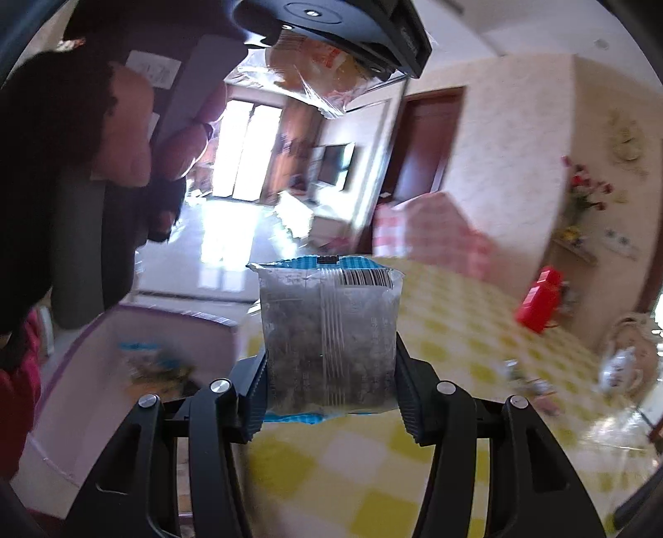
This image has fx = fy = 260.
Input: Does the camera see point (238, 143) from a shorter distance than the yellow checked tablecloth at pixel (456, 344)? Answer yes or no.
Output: No
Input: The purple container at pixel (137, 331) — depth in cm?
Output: 35 centimetres
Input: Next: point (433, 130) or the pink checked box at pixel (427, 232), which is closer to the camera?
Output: The pink checked box at pixel (427, 232)
